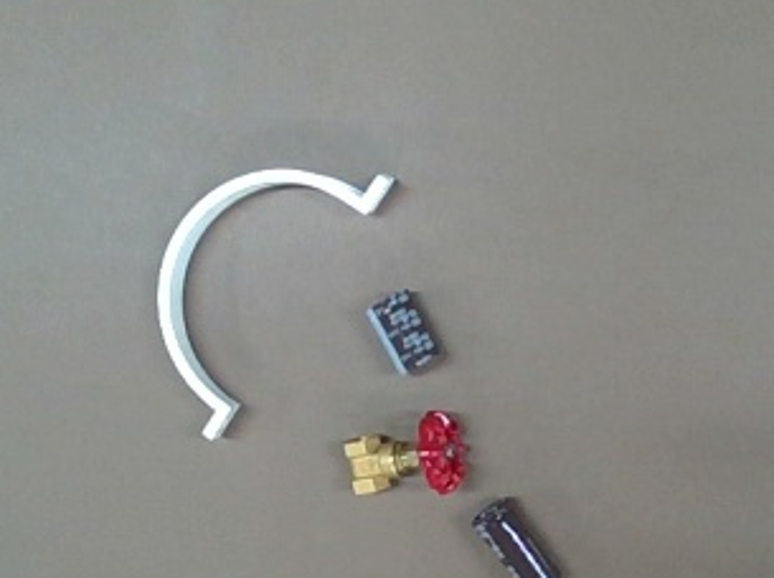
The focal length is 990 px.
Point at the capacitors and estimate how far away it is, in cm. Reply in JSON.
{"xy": [407, 330], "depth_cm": 60.3}
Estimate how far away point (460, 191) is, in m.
0.616
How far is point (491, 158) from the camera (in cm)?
61.2
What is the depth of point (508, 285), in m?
0.623
